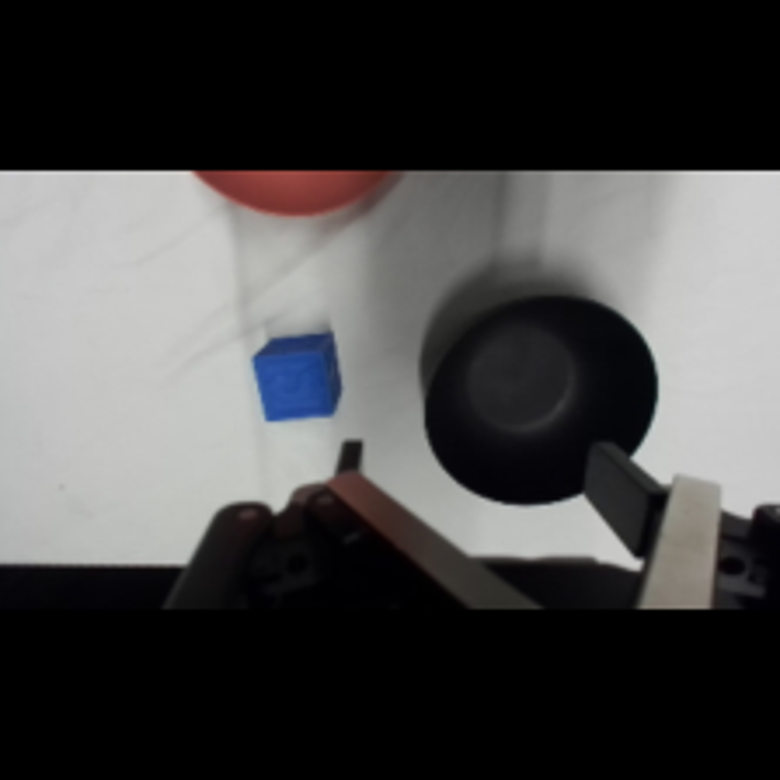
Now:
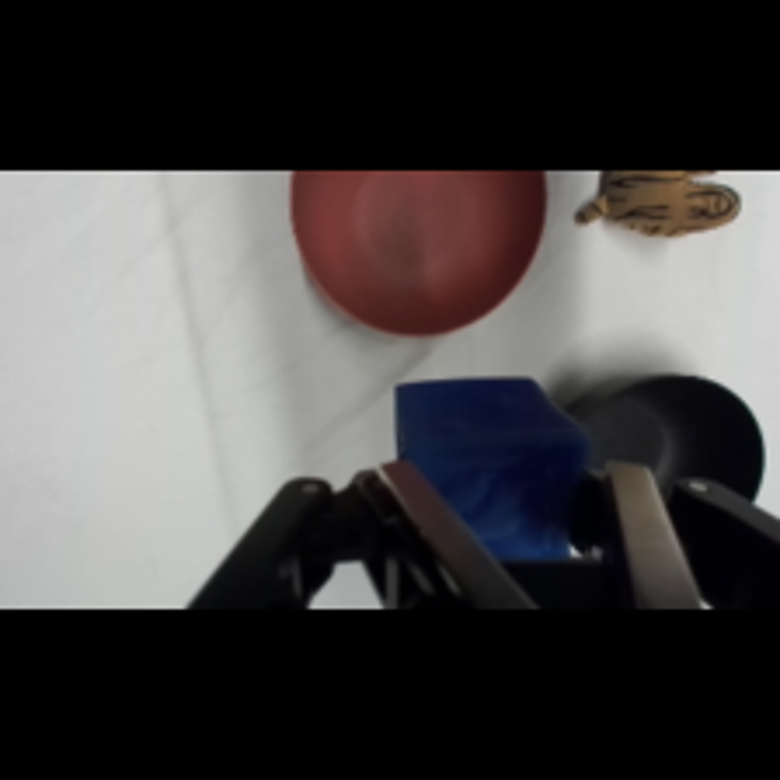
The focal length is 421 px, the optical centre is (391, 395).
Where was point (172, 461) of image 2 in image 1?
[49, 335]
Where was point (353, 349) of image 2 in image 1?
[239, 234]
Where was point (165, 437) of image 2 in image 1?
[40, 308]
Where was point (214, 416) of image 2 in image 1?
[90, 291]
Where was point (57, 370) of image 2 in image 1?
out of view
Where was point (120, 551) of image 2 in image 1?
[3, 423]
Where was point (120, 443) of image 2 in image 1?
out of view
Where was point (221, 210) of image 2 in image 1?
out of view
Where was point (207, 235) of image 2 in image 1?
out of view
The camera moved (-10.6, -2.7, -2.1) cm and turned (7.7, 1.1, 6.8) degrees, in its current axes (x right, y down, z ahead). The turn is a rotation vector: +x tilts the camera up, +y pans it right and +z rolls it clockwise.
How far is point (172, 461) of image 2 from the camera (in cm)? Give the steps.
In image 1: (49, 335)
Lens distortion: small
With the camera's turn undone = (49, 335) rotated by (-7.7, -1.1, -6.8) degrees = (35, 433)
Parallax in x = 35 − 172 = -137 px
Pixels from centre = 35 − 391 = -356 px
Depth = (focal length × move right − pixels from centre × move ahead) / parallax = (421 × (-10.6) − (-356) × (-2.1)) / (-137) = (-4462.6 − 747.6) / (-137) = -5210.2 / (-137) = 38.0 cm
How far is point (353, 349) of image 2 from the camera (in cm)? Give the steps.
In image 1: (239, 234)
Lens distortion: small
With the camera's turn undone = (239, 234) rotated by (-7.7, -1.1, -6.8) degrees = (222, 314)
Parallax in x = 222 − 353 = -131 px
Pixels from centre = 222 − 391 = -169 px
Depth = (focal length × move right − pixels from centre × move ahead) / parallax = (421 × (-10.6) − (-169) × (-2.1)) / (-131) = (-4462.6 − 354.9) / (-131) = -4817.5 / (-131) = 36.8 cm
